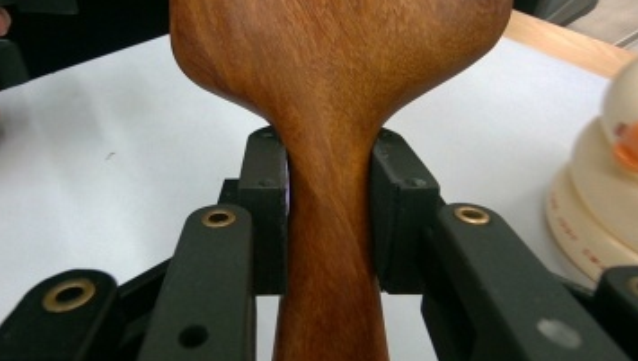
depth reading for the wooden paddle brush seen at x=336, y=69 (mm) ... 82
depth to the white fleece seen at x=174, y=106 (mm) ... Not found.
